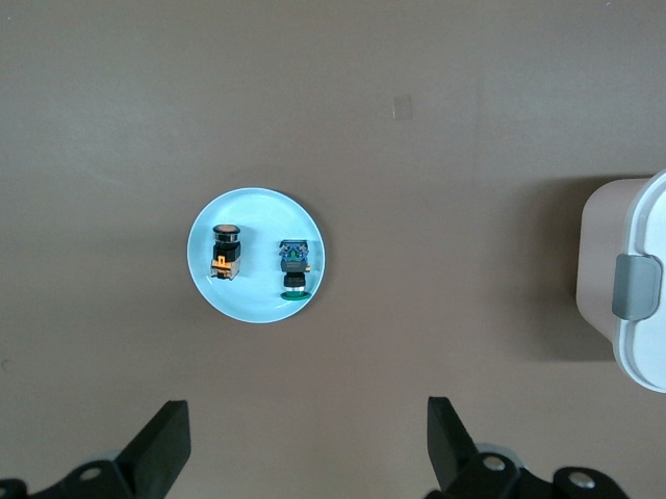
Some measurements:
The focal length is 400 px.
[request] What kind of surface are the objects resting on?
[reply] They are resting on a plain, smooth grey-brown surface.
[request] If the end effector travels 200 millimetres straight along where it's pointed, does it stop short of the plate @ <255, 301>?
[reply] Yep
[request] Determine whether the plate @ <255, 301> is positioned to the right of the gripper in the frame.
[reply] Nope
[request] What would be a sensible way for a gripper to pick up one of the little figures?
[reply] Gently pinch its body from both sides
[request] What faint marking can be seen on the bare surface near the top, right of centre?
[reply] A small, pale square patch
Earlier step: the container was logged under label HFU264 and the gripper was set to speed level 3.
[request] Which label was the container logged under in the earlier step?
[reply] The container was logged under label HFU264.
